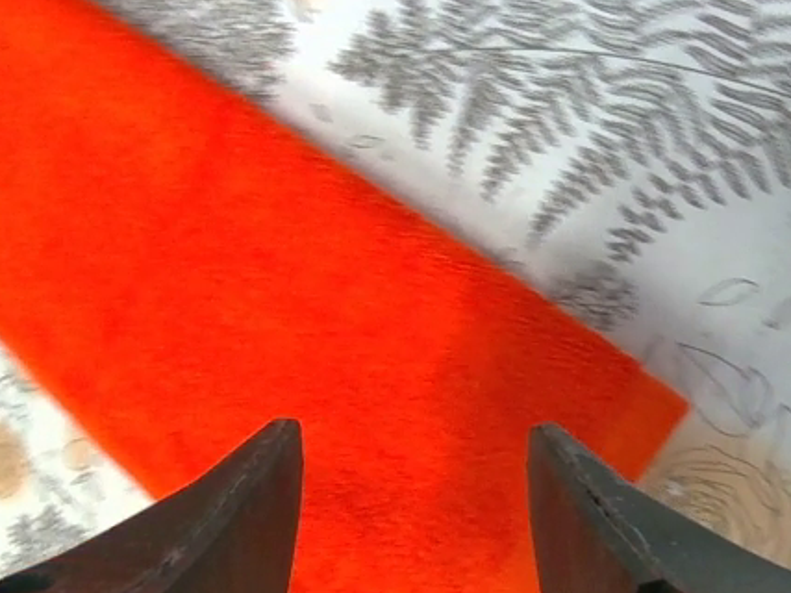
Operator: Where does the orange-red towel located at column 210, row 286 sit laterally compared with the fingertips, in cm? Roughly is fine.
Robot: left 7 cm
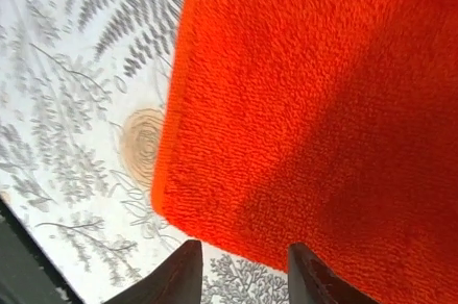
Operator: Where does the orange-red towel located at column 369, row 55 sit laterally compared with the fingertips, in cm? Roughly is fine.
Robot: right 4 cm
